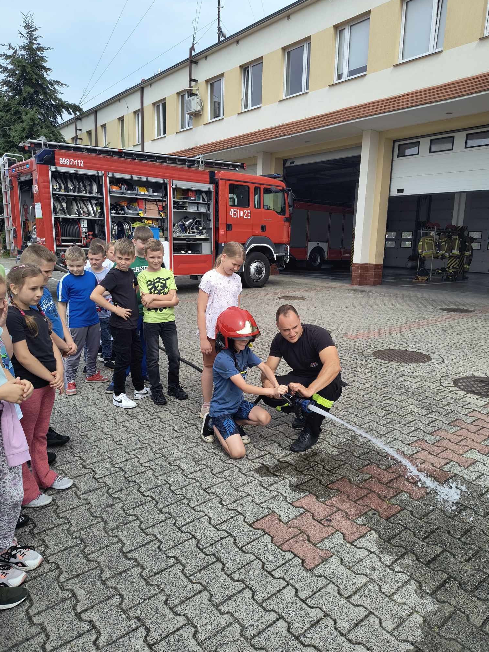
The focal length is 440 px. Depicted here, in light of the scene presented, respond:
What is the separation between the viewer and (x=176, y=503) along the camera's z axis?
3.01 meters

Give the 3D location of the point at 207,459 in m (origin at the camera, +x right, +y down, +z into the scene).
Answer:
(-0.31, 1.09, 3.62)

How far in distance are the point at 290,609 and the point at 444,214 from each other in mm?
27387

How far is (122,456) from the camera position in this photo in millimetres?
3635

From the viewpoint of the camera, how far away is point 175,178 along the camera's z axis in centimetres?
1161

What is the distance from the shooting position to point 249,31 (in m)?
16.9

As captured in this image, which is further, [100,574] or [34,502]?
[34,502]

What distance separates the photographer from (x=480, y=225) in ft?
79.2

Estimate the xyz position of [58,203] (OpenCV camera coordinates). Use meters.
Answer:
(-4.20, -2.78, 9.97)

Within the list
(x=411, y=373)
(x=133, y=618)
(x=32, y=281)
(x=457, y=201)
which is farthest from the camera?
(x=457, y=201)

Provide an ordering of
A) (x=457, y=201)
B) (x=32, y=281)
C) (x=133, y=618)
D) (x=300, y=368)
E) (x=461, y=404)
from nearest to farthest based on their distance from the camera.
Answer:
(x=133, y=618)
(x=32, y=281)
(x=300, y=368)
(x=461, y=404)
(x=457, y=201)

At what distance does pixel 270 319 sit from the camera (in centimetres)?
929

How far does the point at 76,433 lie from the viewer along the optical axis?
406 cm

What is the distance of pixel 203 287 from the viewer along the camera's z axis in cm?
415

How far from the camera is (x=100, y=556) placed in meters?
2.51

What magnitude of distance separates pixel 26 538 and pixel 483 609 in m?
2.54

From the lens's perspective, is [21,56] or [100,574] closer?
[100,574]

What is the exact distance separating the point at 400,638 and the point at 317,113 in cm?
1543

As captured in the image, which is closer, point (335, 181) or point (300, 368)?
point (300, 368)

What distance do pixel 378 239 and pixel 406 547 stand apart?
44.2 feet

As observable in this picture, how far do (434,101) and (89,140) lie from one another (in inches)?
1000

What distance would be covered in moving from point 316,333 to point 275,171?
15906mm

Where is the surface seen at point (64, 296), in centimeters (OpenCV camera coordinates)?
(-197, -32, 483)
